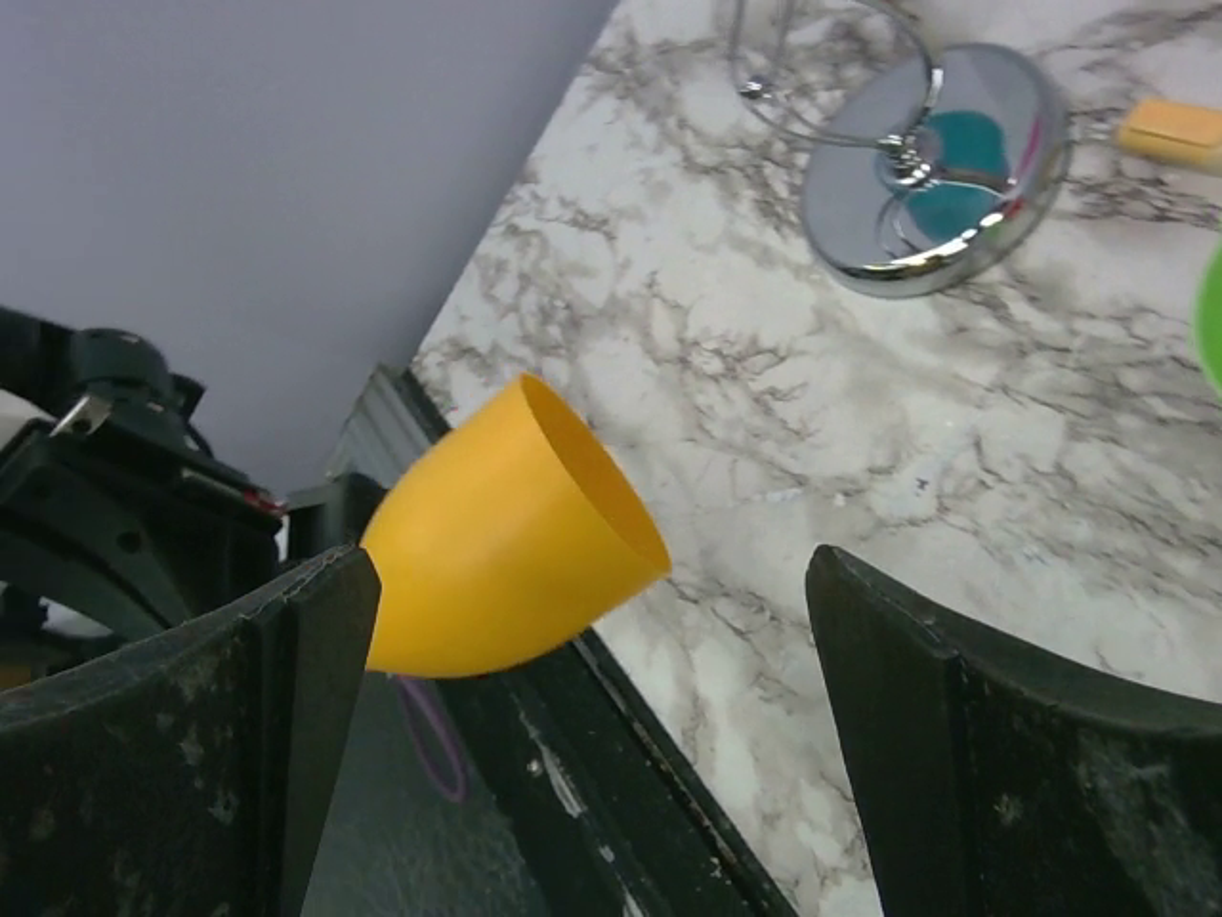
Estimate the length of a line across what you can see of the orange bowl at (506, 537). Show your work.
Physical span ≈ 7.3 cm
Edge pixels: (419, 459), (550, 650)
Span in the image = √((550 − 419)² + (650 − 459)²) = 232 px
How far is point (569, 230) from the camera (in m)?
0.651
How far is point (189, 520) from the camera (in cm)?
30.0
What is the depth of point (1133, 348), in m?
0.338
